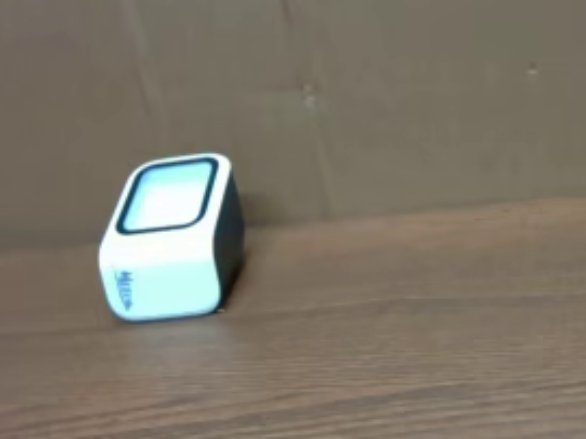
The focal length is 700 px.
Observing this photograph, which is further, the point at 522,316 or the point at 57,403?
the point at 57,403

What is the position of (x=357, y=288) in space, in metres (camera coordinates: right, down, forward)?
(0.050, 0.052, 0.527)

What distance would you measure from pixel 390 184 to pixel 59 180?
0.326 m

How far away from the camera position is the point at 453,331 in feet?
1.465

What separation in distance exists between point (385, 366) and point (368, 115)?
0.256 metres

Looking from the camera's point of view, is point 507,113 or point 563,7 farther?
point 507,113

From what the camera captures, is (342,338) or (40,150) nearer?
(342,338)

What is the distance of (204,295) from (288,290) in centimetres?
6.4

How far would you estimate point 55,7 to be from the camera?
2.129 feet

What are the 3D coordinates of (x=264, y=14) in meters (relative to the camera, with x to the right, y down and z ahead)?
(-0.021, -0.171, 0.599)

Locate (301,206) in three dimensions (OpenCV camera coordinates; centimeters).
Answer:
(1.1, -1.2, 66.4)

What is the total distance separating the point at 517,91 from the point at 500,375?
0.883ft

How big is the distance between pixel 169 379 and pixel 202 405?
0.147 feet

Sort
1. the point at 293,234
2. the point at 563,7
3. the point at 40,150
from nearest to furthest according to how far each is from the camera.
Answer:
1. the point at 563,7
2. the point at 293,234
3. the point at 40,150

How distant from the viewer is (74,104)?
2.248 ft

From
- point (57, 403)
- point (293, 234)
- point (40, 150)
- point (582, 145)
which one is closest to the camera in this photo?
point (57, 403)

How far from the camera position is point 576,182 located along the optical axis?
582 millimetres

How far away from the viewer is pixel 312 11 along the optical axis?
587mm

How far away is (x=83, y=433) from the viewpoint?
0.441 m

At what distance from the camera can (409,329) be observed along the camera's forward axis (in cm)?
46.1

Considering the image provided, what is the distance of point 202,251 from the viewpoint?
52.1 cm

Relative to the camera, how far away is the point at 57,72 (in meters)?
0.676

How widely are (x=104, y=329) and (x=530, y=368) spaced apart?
0.323 m
